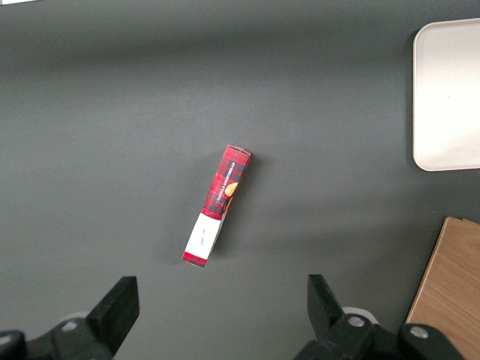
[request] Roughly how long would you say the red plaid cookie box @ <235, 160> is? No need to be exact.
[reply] 219 mm.
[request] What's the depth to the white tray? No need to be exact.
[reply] 518 mm.
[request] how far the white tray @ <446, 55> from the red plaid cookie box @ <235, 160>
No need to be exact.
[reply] 425 mm.
